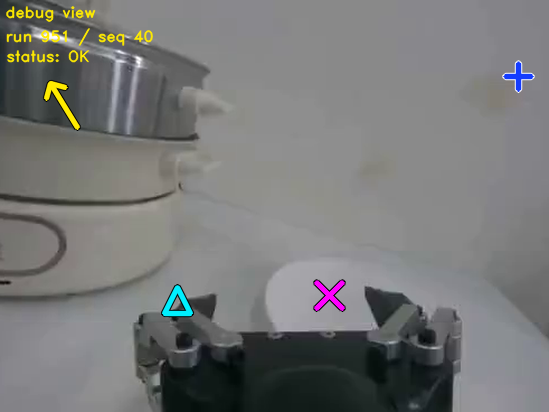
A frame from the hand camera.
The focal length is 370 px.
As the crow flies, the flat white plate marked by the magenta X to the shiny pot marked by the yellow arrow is 35 centimetres.
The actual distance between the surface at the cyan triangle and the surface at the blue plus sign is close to 66 centimetres.
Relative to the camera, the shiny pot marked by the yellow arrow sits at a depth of 26 centimetres.
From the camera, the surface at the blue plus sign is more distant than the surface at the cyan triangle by 26 centimetres.
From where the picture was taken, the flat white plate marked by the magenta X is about 45 centimetres away.
